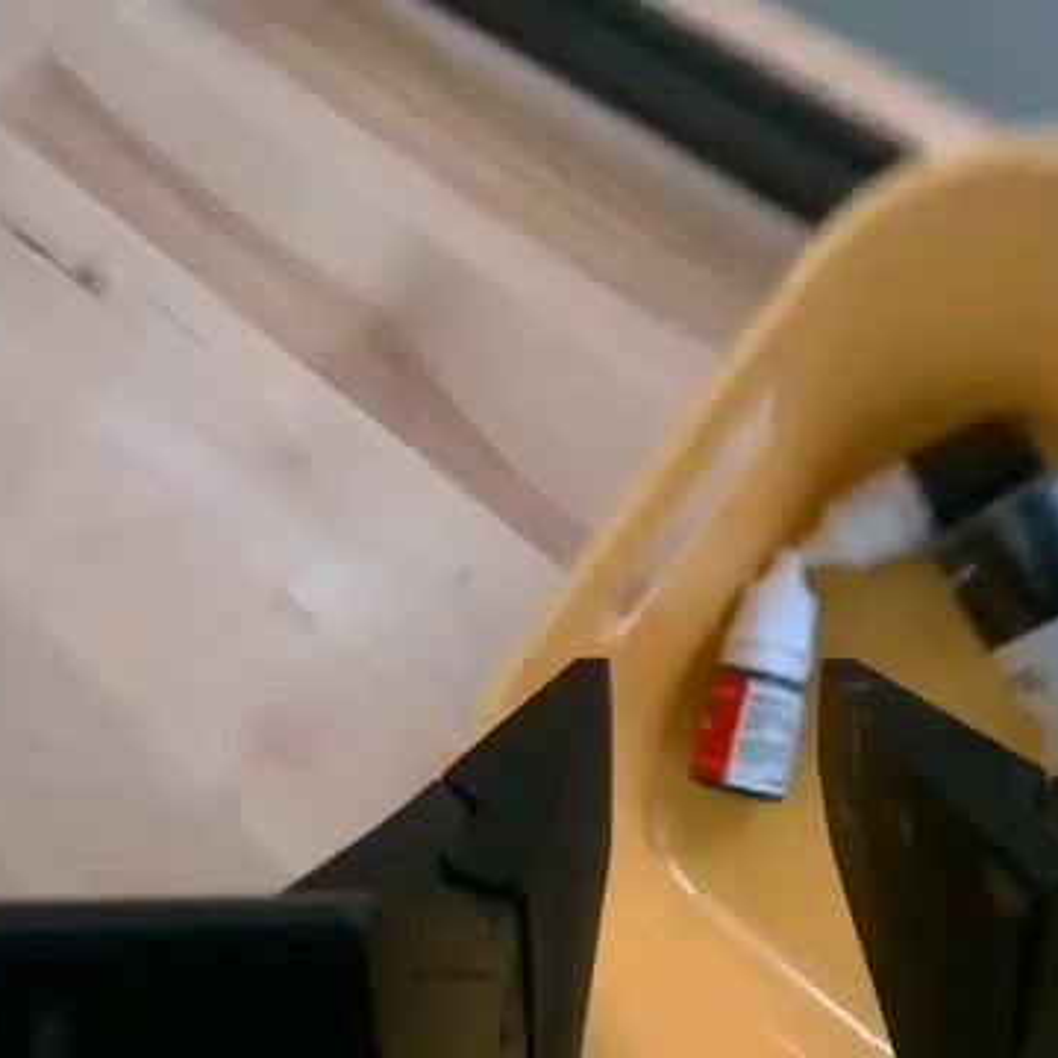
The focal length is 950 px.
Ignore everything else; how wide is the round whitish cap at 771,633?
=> 0.6 inches
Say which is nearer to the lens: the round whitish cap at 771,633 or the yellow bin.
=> the yellow bin
